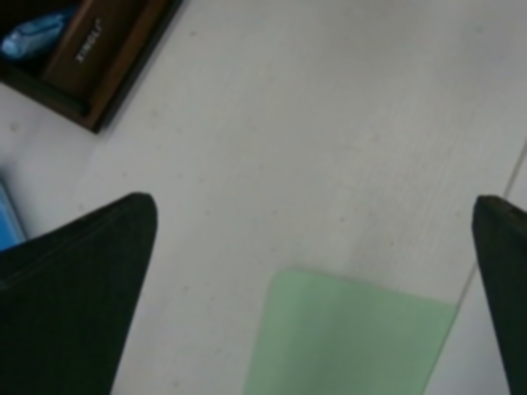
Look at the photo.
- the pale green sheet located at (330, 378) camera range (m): 0.279
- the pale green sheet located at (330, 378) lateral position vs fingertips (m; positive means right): 0.004
